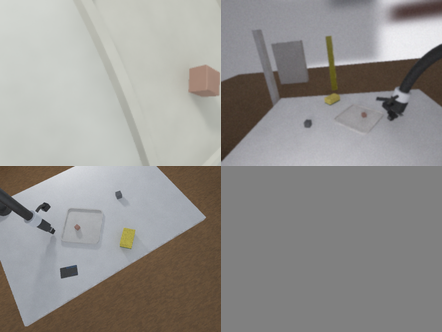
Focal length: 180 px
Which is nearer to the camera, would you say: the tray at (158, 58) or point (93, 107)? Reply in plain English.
Looks like point (93, 107).
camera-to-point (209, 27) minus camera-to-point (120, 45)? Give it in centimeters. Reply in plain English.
By about 5.6 centimeters.
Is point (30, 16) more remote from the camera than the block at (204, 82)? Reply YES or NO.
NO.
